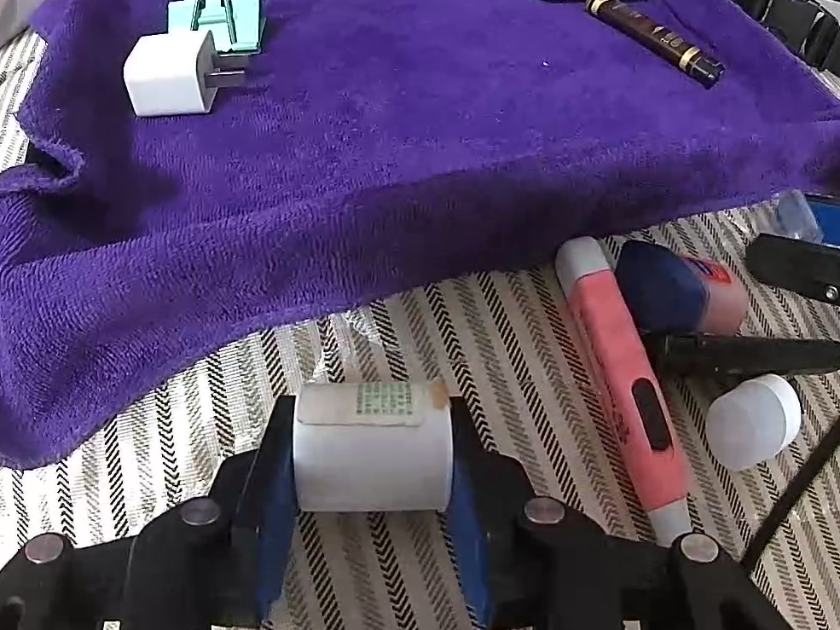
Rejecting the object shown higher in the frame, which of the white roll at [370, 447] or the white charger plug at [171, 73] would be chosen? Format: JSON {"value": "the white roll"}
If a cloth were dragged sideways across the view toward the left, which would be the final one it met, the white roll or the white charger plug? Format: JSON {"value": "the white charger plug"}
Seen from the camera, is the motion left or right when the hand shifts sideways from where the white charger plug is to where the white roll is? Format: JSON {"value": "right"}
If paint floods the photo upward from the bottom, does the white charger plug stay clear of it longer than the white roll? Format: JSON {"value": "yes"}
To get the white charger plug sharp after focusing on the white roll, would the focus have to move closer in? Format: JSON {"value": "no"}
